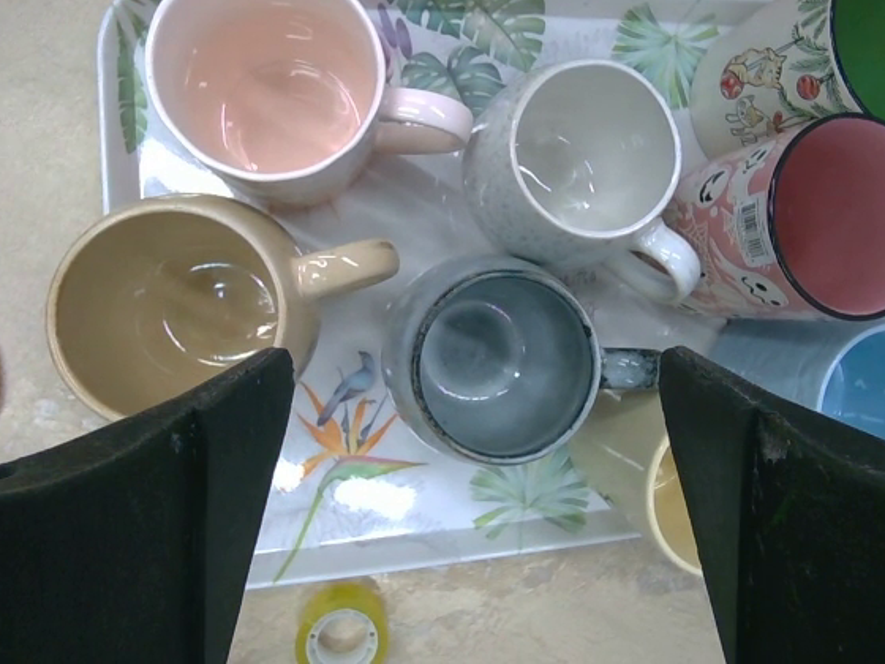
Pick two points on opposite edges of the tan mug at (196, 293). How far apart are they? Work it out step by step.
Physical size ≈ 12.8 cm
Edges: (48, 330), (390, 245)
Apparent size = sqrt((390 - 48)^2 + (330 - 245)^2) = 352 px
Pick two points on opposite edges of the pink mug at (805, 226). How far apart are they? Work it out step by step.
Physical size ≈ 7.7 cm
Edges: (785, 132), (825, 318)
Apparent size = sqrt((825 - 785)^2 + (318 - 132)^2) = 190 px
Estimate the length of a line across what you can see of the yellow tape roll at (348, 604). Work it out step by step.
Physical size ≈ 4.4 cm
Edges: (301, 622), (386, 622)
Apparent size = 386 - 301 = 85 px
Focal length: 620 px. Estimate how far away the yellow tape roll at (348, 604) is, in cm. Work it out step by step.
Depth = focal length * physical size / apparent size = 620 * 4.4 / 85 = 32.1 cm
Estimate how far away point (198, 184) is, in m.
0.312
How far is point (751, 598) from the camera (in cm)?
10.0
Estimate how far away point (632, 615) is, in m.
0.366
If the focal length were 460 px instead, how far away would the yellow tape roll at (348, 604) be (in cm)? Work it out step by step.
Depth = focal length * physical size / apparent size = 460 * 4.4 / 85 = 23.8 cm
